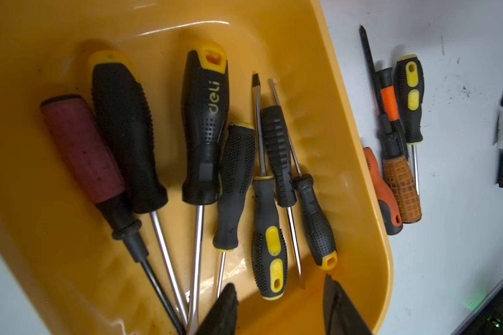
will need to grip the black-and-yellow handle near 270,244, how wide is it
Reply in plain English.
That'd be about 0.022 m.
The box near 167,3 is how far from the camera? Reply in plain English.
0.135 m.
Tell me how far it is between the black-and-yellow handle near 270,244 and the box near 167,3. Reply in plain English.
My estimate is 0.157 m.
